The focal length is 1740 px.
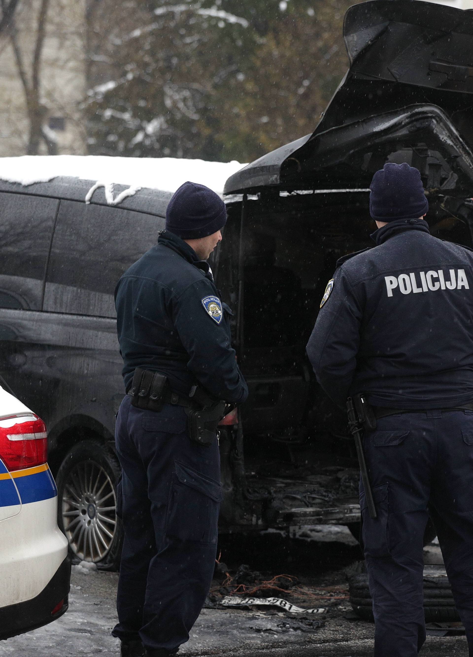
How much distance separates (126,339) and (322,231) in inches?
181

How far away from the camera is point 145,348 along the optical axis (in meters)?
6.32

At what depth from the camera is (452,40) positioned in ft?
25.5

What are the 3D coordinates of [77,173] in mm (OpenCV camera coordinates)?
(-938, -916, 10250)

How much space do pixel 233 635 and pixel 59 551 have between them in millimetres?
1647

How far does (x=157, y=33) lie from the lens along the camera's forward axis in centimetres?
4381

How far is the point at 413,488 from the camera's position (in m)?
5.98

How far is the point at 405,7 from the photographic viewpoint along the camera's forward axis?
7480mm

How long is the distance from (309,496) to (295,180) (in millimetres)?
1802

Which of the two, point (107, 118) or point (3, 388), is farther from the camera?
point (107, 118)

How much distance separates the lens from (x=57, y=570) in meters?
6.15

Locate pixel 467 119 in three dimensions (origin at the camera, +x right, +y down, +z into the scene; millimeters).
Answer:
(1131, -1024, 8516)

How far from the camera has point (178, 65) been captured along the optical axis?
145ft

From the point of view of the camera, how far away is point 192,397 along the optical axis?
6.26 meters

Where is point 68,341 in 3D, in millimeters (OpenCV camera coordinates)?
(-930, 73, 9602)

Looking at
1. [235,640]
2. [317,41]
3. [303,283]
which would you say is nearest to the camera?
[235,640]

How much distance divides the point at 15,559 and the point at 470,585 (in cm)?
156

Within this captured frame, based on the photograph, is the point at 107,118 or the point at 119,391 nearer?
the point at 119,391

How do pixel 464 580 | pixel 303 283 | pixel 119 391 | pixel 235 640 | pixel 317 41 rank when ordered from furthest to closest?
pixel 317 41 → pixel 303 283 → pixel 119 391 → pixel 235 640 → pixel 464 580

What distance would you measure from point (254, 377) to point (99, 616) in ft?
9.41

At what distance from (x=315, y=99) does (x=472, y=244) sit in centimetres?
3018

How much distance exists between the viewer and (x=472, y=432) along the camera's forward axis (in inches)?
236
